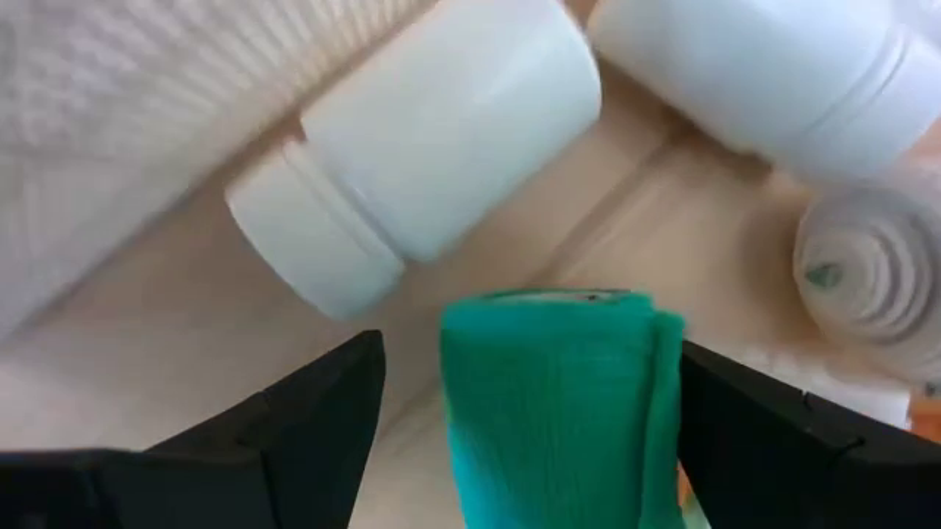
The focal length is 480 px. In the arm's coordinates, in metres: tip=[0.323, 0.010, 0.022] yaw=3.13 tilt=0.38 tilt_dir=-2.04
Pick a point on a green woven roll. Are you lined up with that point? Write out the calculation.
Green woven roll: at (566, 404)
Spot straight below the gripper: (518, 352)
Offset right in the picture: about 0.002 m
Offset up in the picture: about -0.005 m
Picture right, in the arm's axes = (cos(yaw), sin(yaw)) = (cos(3.13), sin(3.13)) = (-1.000, 0.012)
Picture up, in the arm's axes = (-sin(yaw), cos(yaw)) = (-0.012, -1.000)
Move = offset right * picture right + offset up * picture up = 0.002 * (-1.000, 0.012) + (-0.005) * (-0.012, -1.000) = (-0.002, 0.005) m
New position = tip + move = (0.323, 0.010) + (-0.002, 0.005) = (0.321, 0.015) m
Distance to move = sqrt((-0.002)^2 + 0.005^2) = 0.005 m
Lined up (within 0.02 m)? 0.005 < 0.02, so yes
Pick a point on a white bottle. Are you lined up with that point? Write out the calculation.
White bottle: at (428, 147)
Spot straight below the gripper: (518, 352)
Offset right in the picture: about -0.021 m
Offset up in the picture: about 0.043 m
Picture right, in the arm's axes = (cos(yaw), sin(yaw)) = (cos(3.13), sin(3.13)) = (-1.000, 0.012)
Picture up, in the arm's axes = (-sin(yaw), cos(yaw)) = (-0.012, -1.000)
Move = offset right * picture right + offset up * picture up = -0.021 * (-1.000, 0.012) + 0.043 * (-0.012, -1.000) = (0.020, -0.043) m
New position = tip + move = (0.323, 0.010) + (0.020, -0.043) = (0.343, -0.033) m
Distance to move = sqrt(0.020^2 + (-0.043)^2) = 0.047 m
Lined up (within 0.02 m)? 0.047 >= 0.02, so no
